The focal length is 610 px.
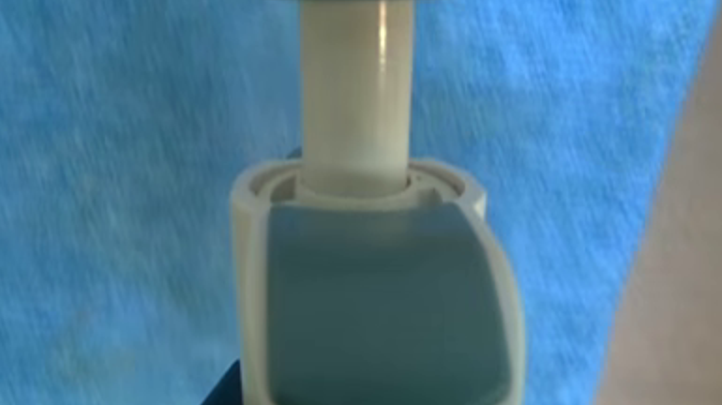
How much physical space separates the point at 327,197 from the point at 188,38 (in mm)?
187

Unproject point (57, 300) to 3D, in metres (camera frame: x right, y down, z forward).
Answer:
(-0.130, 0.042, 0.255)

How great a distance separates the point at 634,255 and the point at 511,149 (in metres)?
0.071

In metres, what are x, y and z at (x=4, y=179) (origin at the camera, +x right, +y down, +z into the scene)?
(-0.147, -0.010, 0.243)

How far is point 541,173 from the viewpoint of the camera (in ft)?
0.822

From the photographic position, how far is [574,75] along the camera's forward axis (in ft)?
0.794

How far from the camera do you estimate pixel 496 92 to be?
0.243 m

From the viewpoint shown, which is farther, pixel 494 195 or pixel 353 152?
pixel 494 195

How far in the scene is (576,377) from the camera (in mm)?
271

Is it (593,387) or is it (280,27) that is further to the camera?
(593,387)

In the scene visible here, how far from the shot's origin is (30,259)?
25.1 centimetres

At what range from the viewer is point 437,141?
24.7cm

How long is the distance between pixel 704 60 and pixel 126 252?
0.813ft

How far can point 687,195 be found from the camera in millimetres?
259

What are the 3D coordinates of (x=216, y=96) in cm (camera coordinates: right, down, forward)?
(-5.8, -4.2, 24.0)

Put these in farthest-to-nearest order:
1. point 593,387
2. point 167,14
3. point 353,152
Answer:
1. point 593,387
2. point 167,14
3. point 353,152

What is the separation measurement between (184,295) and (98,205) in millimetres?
52

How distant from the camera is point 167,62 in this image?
236mm

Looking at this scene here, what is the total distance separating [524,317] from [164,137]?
6.62 inches

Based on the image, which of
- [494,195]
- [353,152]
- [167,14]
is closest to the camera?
[353,152]

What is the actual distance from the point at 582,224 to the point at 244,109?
14.6cm

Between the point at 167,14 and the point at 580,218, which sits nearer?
the point at 167,14

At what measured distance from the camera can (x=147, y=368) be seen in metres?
0.263
